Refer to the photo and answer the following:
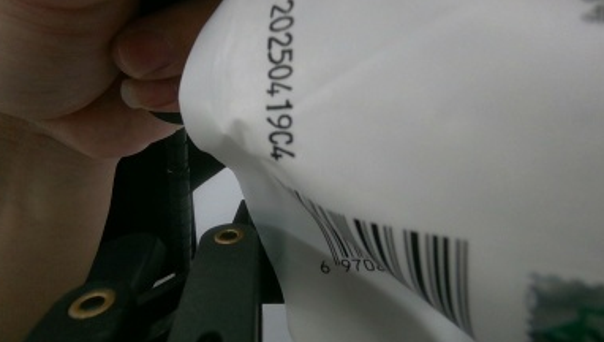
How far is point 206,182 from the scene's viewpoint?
411 millimetres

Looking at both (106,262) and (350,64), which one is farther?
(106,262)

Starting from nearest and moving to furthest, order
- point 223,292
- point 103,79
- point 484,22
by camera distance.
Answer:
1. point 484,22
2. point 223,292
3. point 103,79

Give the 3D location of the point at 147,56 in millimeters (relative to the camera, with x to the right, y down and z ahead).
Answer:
(-39, -29, 86)

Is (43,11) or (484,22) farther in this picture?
(43,11)

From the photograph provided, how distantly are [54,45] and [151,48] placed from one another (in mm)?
20

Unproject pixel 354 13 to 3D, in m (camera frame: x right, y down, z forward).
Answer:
(0.010, -0.028, 0.060)

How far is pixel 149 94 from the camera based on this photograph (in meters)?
0.097

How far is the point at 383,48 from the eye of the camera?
0.054 m

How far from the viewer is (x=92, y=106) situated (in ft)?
0.340

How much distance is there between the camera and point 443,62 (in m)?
0.050

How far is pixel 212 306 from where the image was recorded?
0.215 ft

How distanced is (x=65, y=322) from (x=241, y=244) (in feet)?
0.118

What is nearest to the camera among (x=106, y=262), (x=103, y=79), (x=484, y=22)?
(x=484, y=22)

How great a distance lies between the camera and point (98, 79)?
0.307 ft

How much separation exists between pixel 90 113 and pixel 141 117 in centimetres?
1.4

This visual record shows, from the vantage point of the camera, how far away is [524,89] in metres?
0.047

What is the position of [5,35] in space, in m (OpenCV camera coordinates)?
(-0.062, -0.028, 0.073)

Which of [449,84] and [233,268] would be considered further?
[233,268]

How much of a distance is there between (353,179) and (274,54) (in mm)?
26

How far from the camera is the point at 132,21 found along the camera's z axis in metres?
0.085
